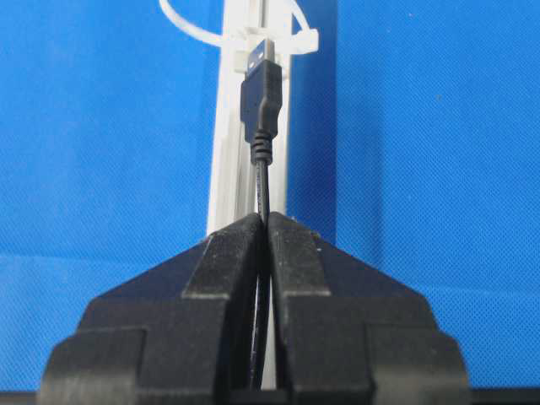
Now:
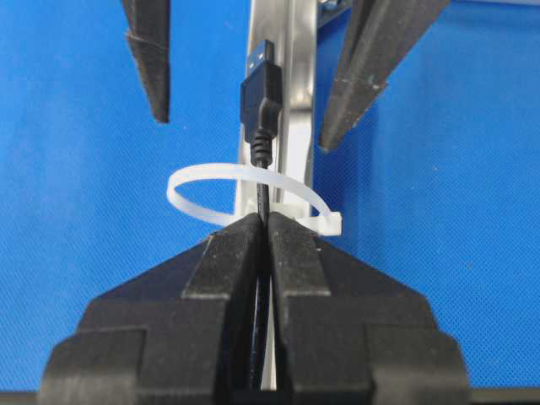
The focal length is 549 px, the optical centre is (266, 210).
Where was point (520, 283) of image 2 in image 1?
[484, 112]
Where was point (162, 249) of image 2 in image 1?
[159, 86]
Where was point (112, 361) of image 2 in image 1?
on the gripper
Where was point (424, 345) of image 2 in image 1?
on the gripper
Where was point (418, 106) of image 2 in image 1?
out of view
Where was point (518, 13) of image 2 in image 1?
out of view
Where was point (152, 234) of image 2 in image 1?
[149, 73]
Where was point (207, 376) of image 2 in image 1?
on the gripper
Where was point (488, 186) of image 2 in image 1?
[459, 29]
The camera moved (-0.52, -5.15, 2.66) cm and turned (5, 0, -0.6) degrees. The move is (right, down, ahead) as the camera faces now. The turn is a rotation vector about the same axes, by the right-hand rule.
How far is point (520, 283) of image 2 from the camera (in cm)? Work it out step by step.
Match in image 1: (484, 112)
Lens distortion: small
Corrected for the turn = (484, 112) rotated by (-5, 0, 0.6) degrees = (482, 163)
Shift in y = 163 - 283 = -120 px
Pixels from centre = 163 - 210 = -47 px
Depth = (focal length · move down - pixels from centre · move ahead) / shift = (549 · (-5.15) - (-47) · 2.66) / (-120) = (-2827.35 - (-125.02)) / (-120) = -2702.33 / (-120) = 22.5 cm
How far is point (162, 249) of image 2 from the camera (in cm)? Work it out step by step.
Match in image 1: (159, 86)
Lens distortion: small
Corrected for the turn = (159, 86) rotated by (-5, 0, 0.6) degrees = (162, 134)
Shift in y = 134 - 249 = -115 px
Pixels from centre = 134 - 210 = -76 px
Depth = (focal length · move down - pixels from centre · move ahead) / shift = (549 · (-5.15) - (-76) · 2.66) / (-115) = (-2827.35 - (-202.16)) / (-115) = -2625.19 / (-115) = 22.8 cm
